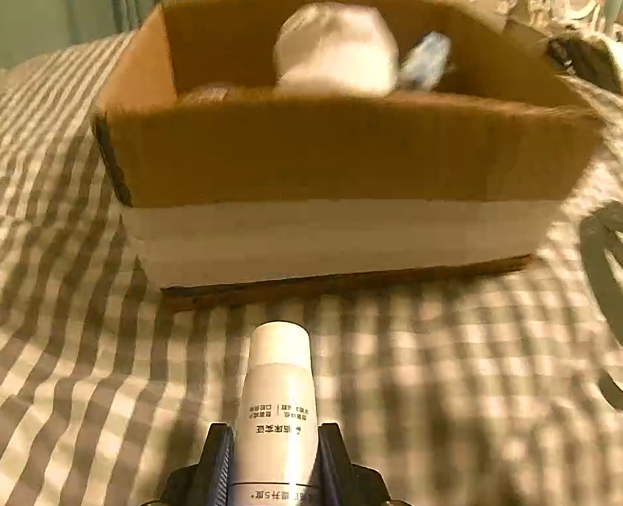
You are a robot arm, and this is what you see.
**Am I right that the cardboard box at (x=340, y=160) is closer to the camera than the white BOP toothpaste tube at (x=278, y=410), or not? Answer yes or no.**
No.

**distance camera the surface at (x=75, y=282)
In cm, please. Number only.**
18.9

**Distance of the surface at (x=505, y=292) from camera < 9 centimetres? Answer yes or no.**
No.

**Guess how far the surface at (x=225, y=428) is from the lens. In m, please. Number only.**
0.102

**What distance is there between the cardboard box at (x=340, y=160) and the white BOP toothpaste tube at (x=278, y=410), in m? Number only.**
0.084

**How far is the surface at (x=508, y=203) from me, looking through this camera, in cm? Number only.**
16.7

